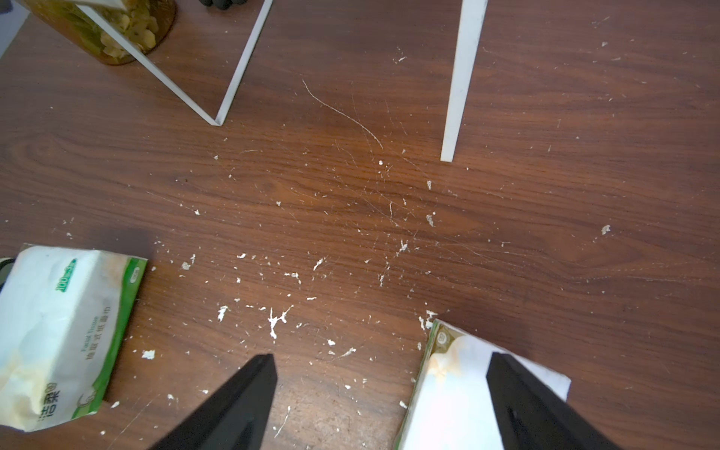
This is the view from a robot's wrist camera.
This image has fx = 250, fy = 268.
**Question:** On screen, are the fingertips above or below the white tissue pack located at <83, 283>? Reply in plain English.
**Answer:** In the 2D image, the fingertips are below the white tissue pack located at <83, 283>.

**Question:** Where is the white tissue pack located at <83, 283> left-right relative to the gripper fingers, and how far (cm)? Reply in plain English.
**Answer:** Lining my fingers up with the white tissue pack located at <83, 283> takes a sideways move of 26.0 cm left.

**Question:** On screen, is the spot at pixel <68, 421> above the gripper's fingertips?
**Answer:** No.

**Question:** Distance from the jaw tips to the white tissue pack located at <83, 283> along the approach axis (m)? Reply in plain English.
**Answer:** Moving straight along its axis, the tool tip reaches the level of the white tissue pack located at <83, 283> after 0.117 m.

